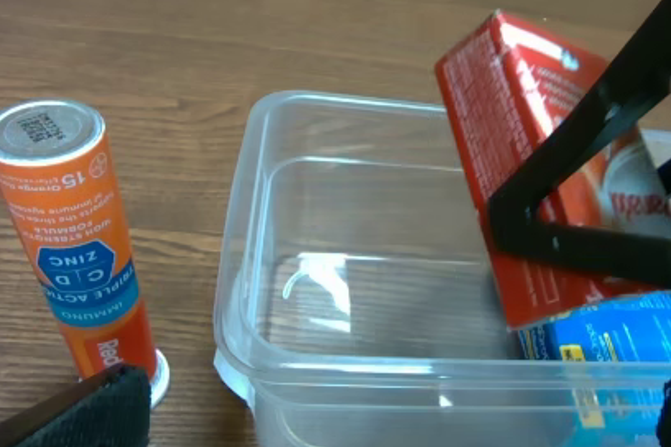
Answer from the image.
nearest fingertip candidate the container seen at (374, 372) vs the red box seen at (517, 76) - The container
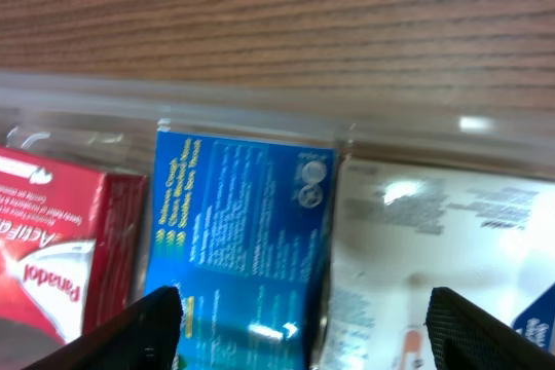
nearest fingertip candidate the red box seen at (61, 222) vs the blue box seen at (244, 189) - The blue box
